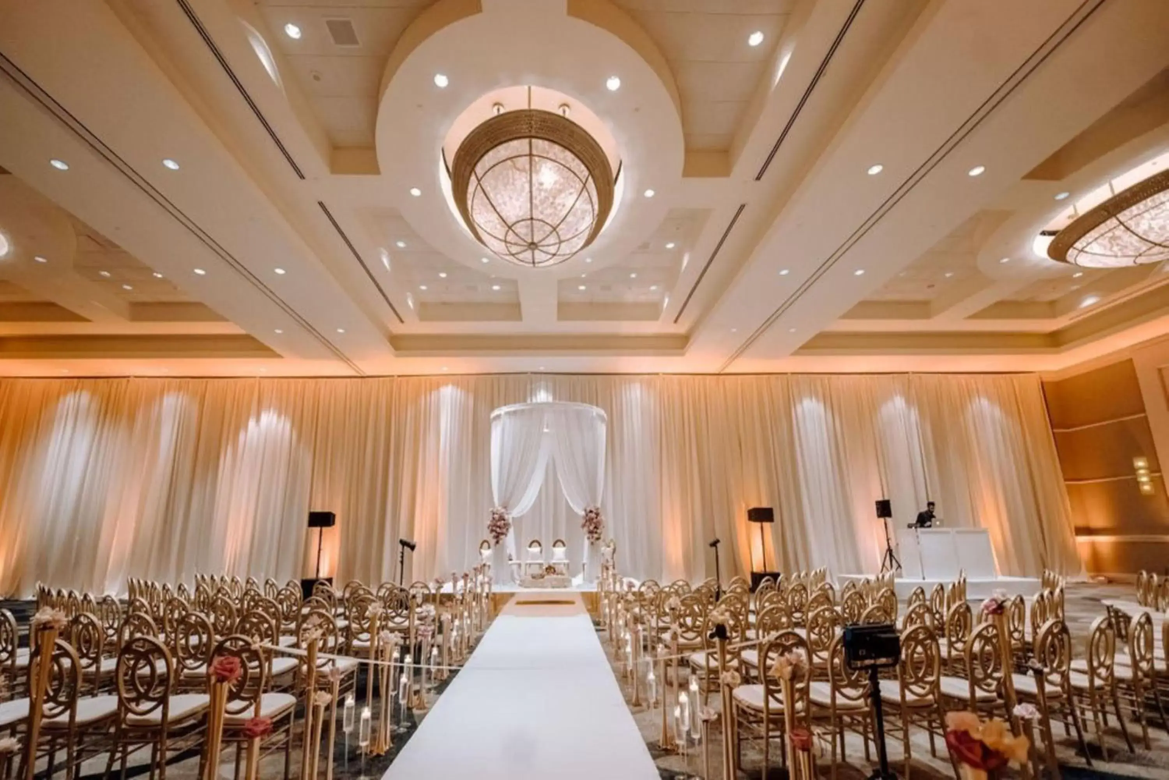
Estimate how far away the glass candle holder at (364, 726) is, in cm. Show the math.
Edges: (366, 706), (364, 751)
Real size ≈ 28.0 cm
Apparent size = √((366 − 364)² + (751 − 706)²) = 45 px
Focal length ≈ 540 px
Depth = focal length × real size / apparent size = 540 × 28.0 / 45 = 336.0 cm
